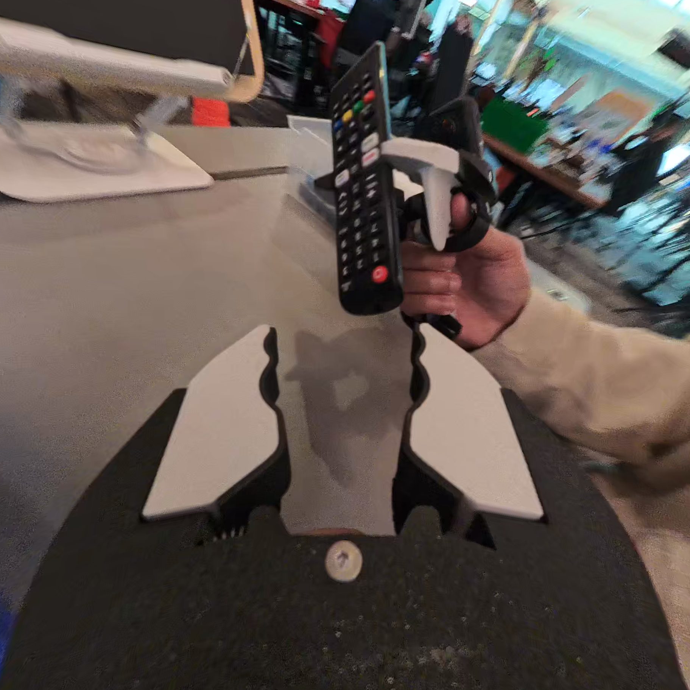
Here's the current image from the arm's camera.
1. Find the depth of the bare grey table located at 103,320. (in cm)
25.0
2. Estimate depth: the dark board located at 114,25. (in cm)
26.7
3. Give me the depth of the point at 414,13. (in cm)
252.8
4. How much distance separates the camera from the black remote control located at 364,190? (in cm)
18.0
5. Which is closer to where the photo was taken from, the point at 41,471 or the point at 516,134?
point at 41,471
